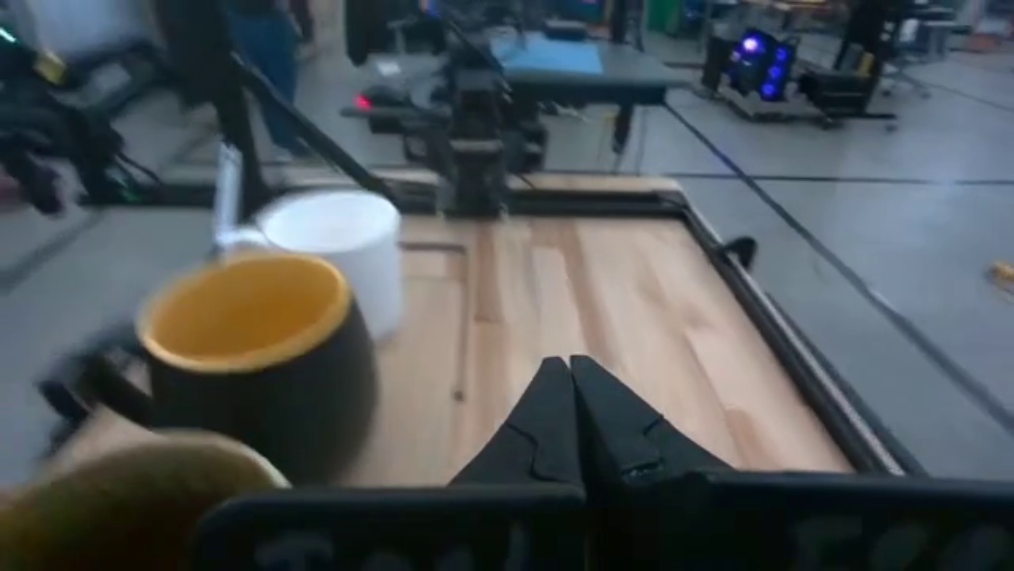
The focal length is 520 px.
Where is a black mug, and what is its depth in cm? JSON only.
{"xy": [251, 330], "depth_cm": 27.3}
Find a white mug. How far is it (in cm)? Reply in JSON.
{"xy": [336, 224], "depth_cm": 35.6}
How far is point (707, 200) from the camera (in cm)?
327.7
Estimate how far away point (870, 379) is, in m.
1.935
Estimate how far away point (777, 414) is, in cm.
53.8
